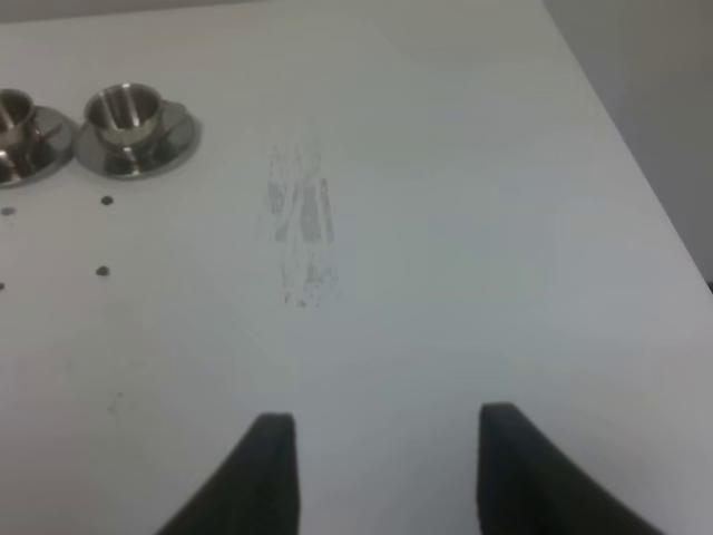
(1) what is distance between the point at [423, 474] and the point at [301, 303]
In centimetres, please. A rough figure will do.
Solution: The straight-line distance between the point at [423, 474] and the point at [301, 303] is 14 cm.
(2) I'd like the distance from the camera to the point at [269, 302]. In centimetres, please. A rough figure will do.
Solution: The point at [269, 302] appears at a camera distance of 44 cm.
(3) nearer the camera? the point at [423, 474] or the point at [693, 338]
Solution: Between the point at [423, 474] and the point at [693, 338], the one more in the foreground is the point at [423, 474].
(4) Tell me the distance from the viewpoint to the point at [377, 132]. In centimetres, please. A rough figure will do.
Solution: Relative to the camera, the point at [377, 132] sits at a depth of 56 cm.
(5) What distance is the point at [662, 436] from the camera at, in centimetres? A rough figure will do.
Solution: Along the camera's viewing axis, the point at [662, 436] is 38 cm out.
